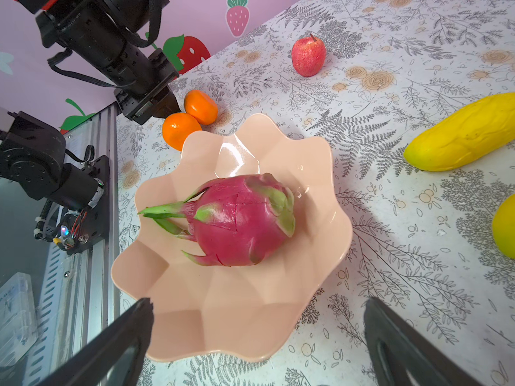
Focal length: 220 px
Question: If the red-pink fruit at pixel 307,50 were perfectly sharp in this shot, would any blur on the magenta dragon fruit at pixel 241,220 come from it being in front of the focus or behind the focus?
Answer: In front of the focus.

Question: If the camera's view of one object were obstructed by the other after lining them up, which would be getting obstructed, the magenta dragon fruit at pixel 241,220 or the red-pink fruit at pixel 307,50?
Answer: The red-pink fruit.

